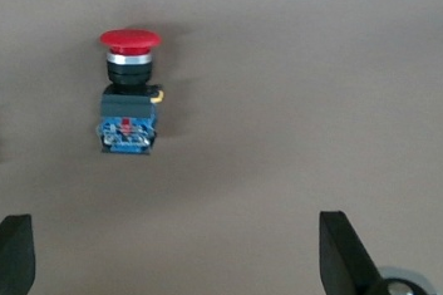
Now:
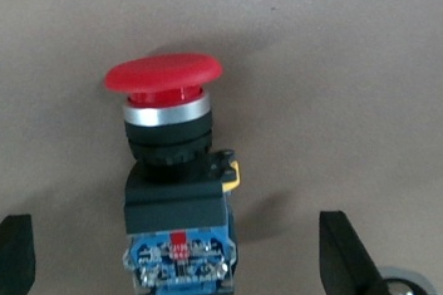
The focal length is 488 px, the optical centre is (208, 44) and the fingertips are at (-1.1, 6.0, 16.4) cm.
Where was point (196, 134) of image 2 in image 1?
[142, 72]
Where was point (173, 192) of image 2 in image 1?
[126, 99]
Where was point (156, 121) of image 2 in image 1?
[122, 62]
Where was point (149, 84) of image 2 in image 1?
[122, 43]
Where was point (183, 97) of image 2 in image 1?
[138, 52]
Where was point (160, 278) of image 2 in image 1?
[113, 141]
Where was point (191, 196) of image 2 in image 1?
[135, 102]
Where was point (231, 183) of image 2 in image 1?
[156, 99]
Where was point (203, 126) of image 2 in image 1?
[147, 68]
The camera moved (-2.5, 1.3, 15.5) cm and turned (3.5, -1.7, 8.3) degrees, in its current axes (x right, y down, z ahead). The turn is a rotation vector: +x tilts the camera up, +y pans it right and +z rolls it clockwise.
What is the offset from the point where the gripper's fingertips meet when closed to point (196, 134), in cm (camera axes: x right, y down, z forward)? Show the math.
Match in image 1: (142, 72)
Lens distortion: small
Corrected for the turn = (142, 72) rotated by (-3.5, 1.7, -8.3) degrees = (163, 110)
Disparity in x = 163 - 196 = -33 px
Pixels from centre = 163 - 208 = -45 px
Depth = (focal length * move right - pixels from centre * move ahead) / disparity = (488 * (-2.5) - (-45) * 15.5) / (-33) = (-1220 - (-697.5)) / (-33) = -522.5 / (-33) = 15.8 cm
Right of the camera = (x - centre x) * depth / focal length = (196 - 208) * 15.8 / 488 = -0.4 cm
Down from the camera = (y - centre y) * depth / focal length = (134 - 44) * 15.8 / 488 = 2.9 cm
Offset = (right, down, depth) - fingertips = (-0.4, 2.9, 15.8) - (-1.1, 6.0, 16.4) = (0.7, -3.1, -0.6) cm
Between the fingers? no
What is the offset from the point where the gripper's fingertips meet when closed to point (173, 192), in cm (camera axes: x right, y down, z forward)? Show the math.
Match in image 1: (126, 99)
Lens distortion: small
Corrected for the turn = (126, 99) rotated by (-3.5, 1.7, -8.3) degrees = (151, 139)
Disparity in y = 139 - 192 = -53 px
Pixels from centre = 139 - 44 = 95 px
Depth = (focal length * move down - pixels from centre * move ahead) / disparity = (488 * 1.3 - 95 * 15.5) / (-53) = (634.4 - 1472.5) / (-53) = -838.1 / (-53) = 15.8 cm
Right of the camera = (x - centre x) * depth / focal length = (173 - 208) * 15.8 / 488 = -1.1 cm
Down from the camera = (y - centre y) * depth / focal length = (192 - 44) * 15.8 / 488 = 4.8 cm
Offset = (right, down, depth) - fingertips = (-1.1, 4.8, 15.8) - (-1.1, 6.0, 16.4) = (0.0, -1.2, -0.6) cm
Between the fingers? maybe
